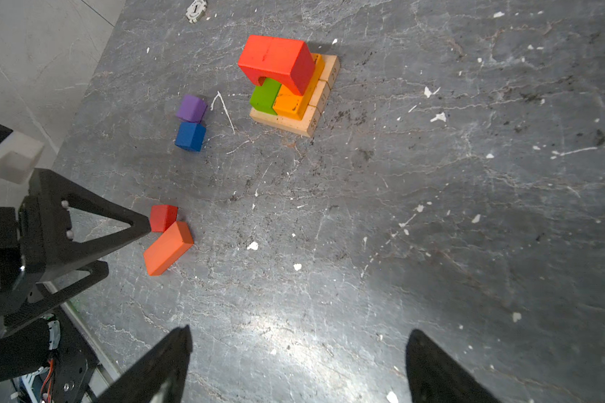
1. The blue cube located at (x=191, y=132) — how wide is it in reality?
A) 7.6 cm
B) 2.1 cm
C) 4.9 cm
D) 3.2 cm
D
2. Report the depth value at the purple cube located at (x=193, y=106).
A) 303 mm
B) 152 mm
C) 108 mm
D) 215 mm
A
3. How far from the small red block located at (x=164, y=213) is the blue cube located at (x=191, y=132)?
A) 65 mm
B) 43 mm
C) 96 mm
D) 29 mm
C
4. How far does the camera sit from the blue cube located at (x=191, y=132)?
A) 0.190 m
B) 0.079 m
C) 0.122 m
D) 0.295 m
D
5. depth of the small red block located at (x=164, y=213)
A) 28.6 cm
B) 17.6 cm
A
